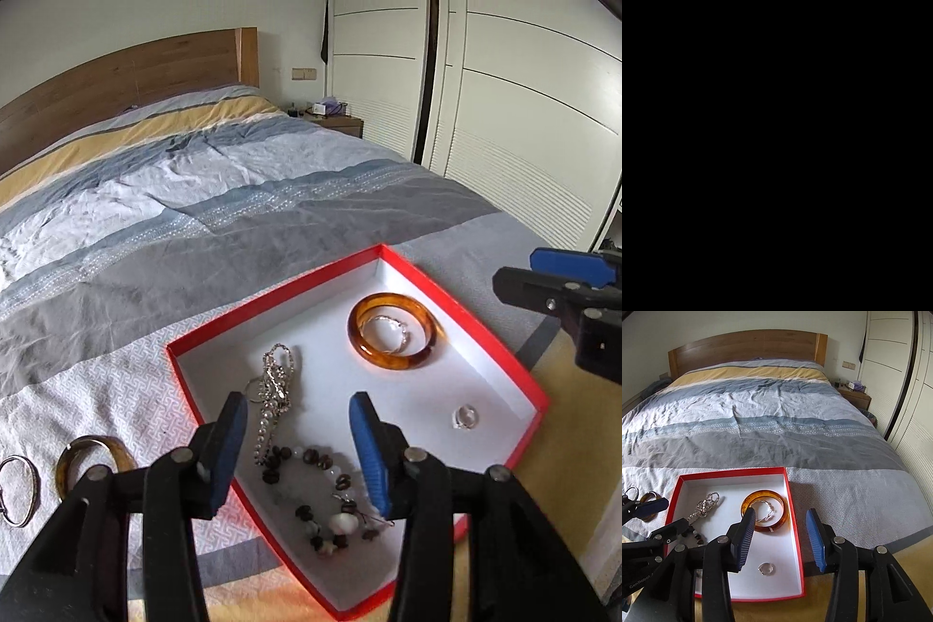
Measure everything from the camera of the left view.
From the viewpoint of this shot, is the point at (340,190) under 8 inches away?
no
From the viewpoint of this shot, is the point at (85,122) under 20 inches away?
no
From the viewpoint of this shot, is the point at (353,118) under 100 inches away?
yes
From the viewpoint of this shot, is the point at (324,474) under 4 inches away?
no
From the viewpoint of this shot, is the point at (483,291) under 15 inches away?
yes
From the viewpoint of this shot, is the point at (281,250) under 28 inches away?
yes
